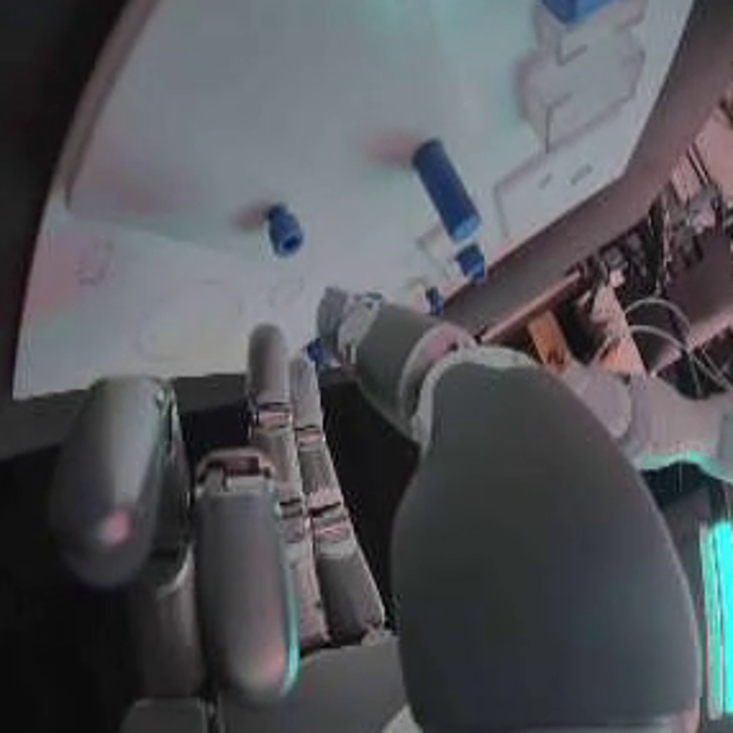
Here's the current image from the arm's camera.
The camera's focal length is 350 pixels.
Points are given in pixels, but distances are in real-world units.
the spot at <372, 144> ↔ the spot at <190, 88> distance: 0.083m
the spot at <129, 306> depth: 0.149m
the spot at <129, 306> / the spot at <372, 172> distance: 0.128m
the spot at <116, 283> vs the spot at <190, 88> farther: the spot at <116, 283>
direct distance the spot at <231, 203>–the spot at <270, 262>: 0.054m
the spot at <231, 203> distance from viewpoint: 0.132m
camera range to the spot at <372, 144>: 0.147m
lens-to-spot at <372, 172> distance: 0.162m
